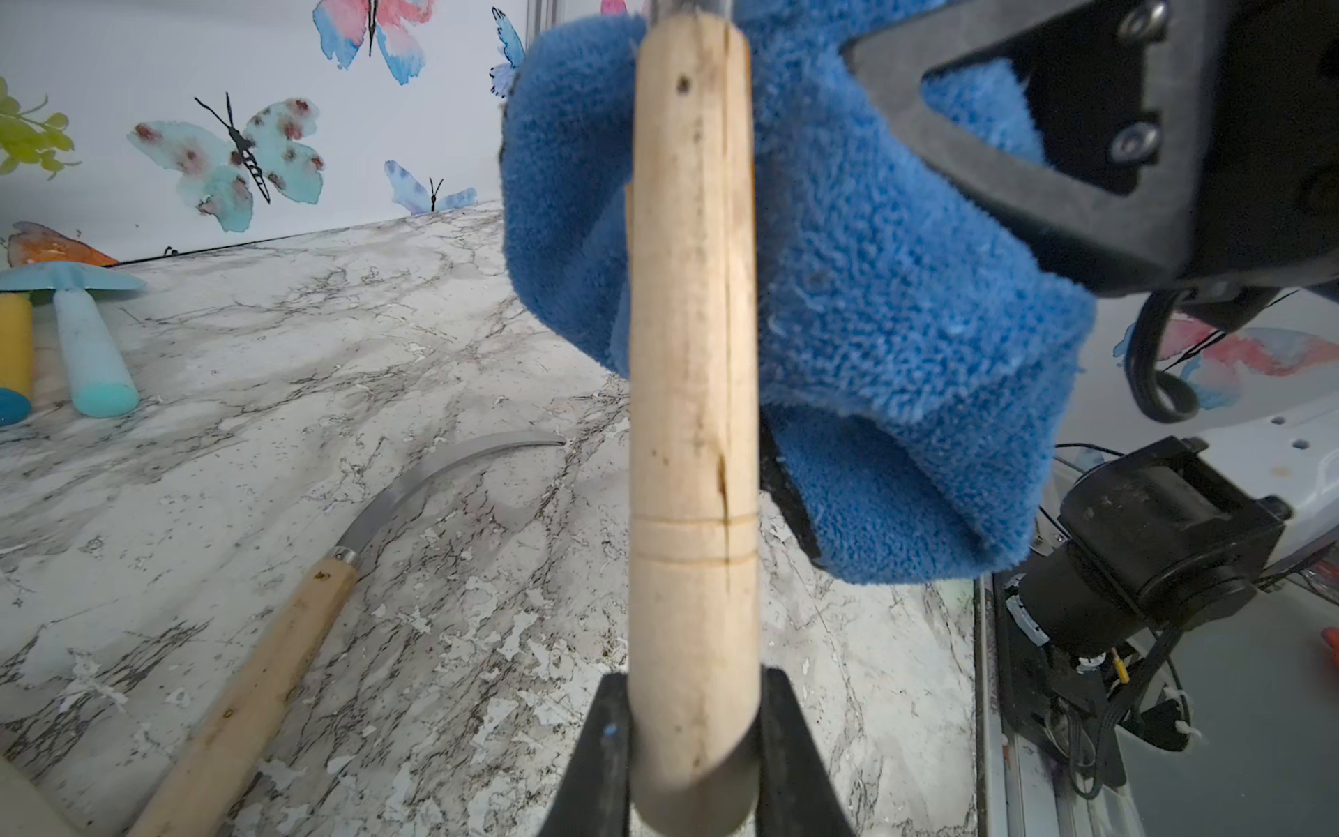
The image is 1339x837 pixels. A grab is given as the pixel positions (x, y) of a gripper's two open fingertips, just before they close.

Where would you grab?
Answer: [[368, 491], [425, 512]]

